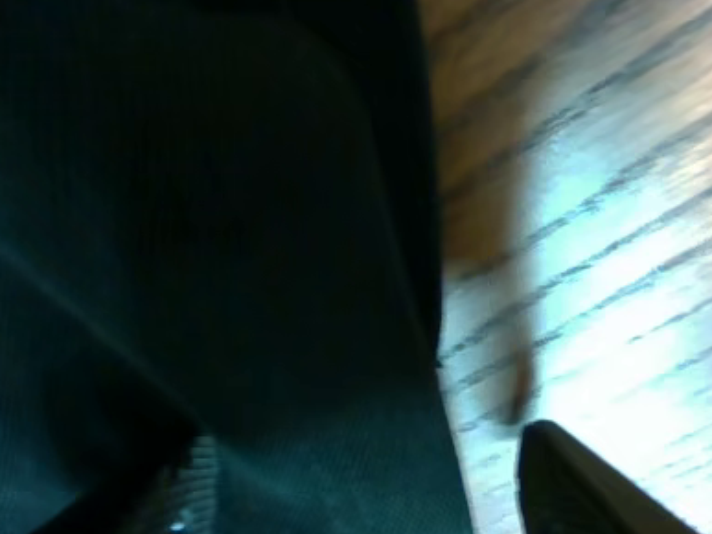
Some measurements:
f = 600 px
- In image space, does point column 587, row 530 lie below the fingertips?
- Yes.
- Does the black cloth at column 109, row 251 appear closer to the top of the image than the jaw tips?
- Yes.
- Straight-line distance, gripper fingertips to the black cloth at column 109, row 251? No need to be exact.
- The gap is 5 centimeters.
